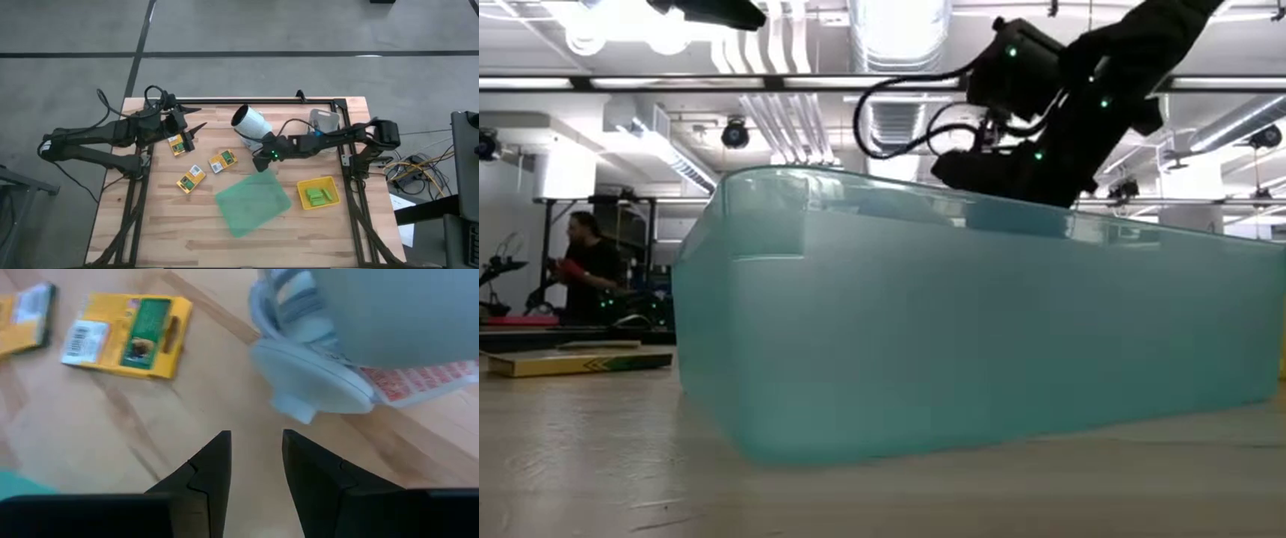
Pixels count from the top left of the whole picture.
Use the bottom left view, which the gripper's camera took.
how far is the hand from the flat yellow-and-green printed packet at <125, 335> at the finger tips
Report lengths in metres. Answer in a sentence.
From the end effector fingertips to the flat yellow-and-green printed packet at <125, 335> it is 0.161 metres.
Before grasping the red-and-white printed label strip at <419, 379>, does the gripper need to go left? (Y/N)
N
